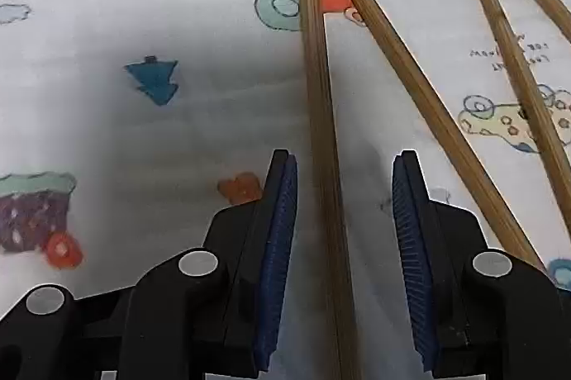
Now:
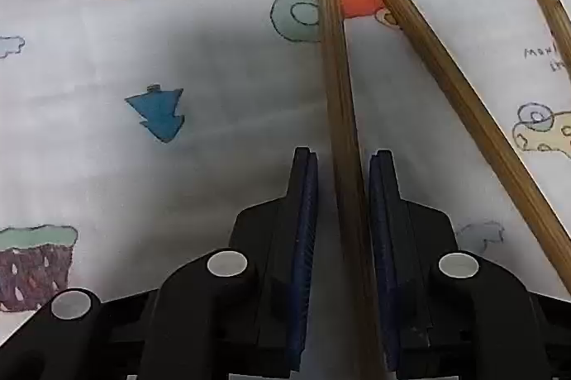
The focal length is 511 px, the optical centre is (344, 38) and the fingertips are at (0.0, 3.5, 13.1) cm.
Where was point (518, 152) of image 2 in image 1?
[464, 134]
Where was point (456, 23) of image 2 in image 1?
[413, 24]
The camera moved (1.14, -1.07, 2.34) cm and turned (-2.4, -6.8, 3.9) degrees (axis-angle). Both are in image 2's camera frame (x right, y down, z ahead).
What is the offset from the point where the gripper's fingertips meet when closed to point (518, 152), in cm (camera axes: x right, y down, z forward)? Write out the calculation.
In image 1: (464, 134)
Lens distortion: noticeable, but triangulation still works here
Corrected for the turn = (464, 134) rotated by (2.4, 6.8, -3.9) degrees = (535, 104)
Parallax in y = 104 - 152 = -48 px
Pixels from centre = 104 - 38 = 66 px
Depth = (focal length · move down - pixels from centre · move ahead) / parallax = (511 · (-1.07) - 66 · 2.34) / (-48) = (-546.77 - 154.44) / (-48) = -701.21 / (-48) = 14.6 cm
Right of the camera ≈ 5.3 cm
Down from the camera ≈ 3.5 cm
Offset = (right, down, depth) - fingertips = (5.3, 3.5, 14.6) - (0.0, 3.5, 13.1) = (5.3, 0.0, 1.5) cm
Would closing now pinch that exact spot? no
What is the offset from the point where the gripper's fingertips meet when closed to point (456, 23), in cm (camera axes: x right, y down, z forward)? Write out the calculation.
In image 1: (413, 24)
Lens distortion: small
Corrected for the turn = (413, 24) rotated by (2.4, 6.8, -3.9) degrees = (474, -5)
Parallax in y = -5 - 23 = -28 px
Pixels from centre = -5 - 38 = -43 px
Depth = (focal length · move down - pixels from centre · move ahead) / parallax = (511 · (-1.07) - (-43) · 2.34) / (-28) = (-546.77 - (-100.62)) / (-28) = -446.15 / (-28) = 15.9 cm
Right of the camera = (x - centre x) · depth / focal length = (456 - 344) · 15.9 / 511 = 3.5 cm
Down from the camera = (y - centre y) · depth / focal length = (23 - 38) · 15.9 / 511 = -0.5 cm
Offset = (right, down, depth) - fingertips = (3.5, -0.5, 15.9) - (0.0, 3.5, 13.1) = (3.5, -4.0, 2.8) cm
Would closing now pinch that exact spot? no
